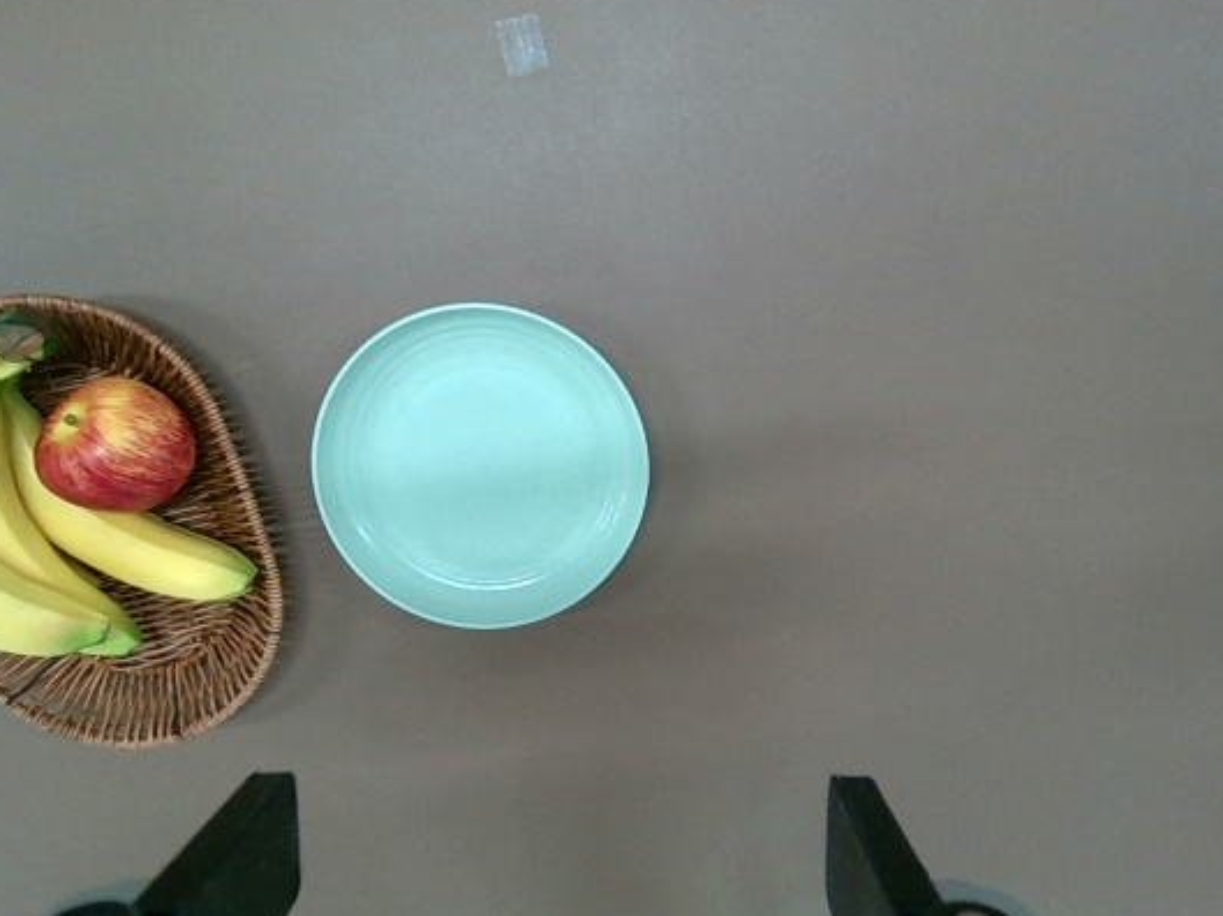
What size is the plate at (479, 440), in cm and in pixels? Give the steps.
Actual span ≈ 19.8 cm
Opposite edges: (313, 466), (648, 466)
Apparent span = 648 − 313 = 335 px
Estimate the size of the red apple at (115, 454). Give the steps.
Actual span ≈ 7.1 cm
Opposite edges: (97, 508), (139, 383)
Apparent span = √((139 − 97)² + (508 − 383)²) = 132 px
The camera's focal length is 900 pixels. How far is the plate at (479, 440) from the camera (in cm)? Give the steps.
Depth = focal length × actual span / apparent span = 900 × 19.8 / 335 = 53.2 cm
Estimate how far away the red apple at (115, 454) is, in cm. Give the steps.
Depth = focal length × actual span / apparent span = 900 × 7.1 / 132 = 48.4 cm
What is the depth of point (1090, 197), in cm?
52.8
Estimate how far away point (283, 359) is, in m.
0.535
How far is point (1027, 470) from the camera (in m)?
0.564
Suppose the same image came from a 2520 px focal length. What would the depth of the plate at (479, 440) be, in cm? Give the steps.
Depth = focal length × actual span / apparent span = 2520 × 19.8 / 335 = 148.9 cm
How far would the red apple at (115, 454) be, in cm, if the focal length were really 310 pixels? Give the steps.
Depth = focal length × actual span / apparent span = 310 × 7.1 / 132 = 16.7 cm
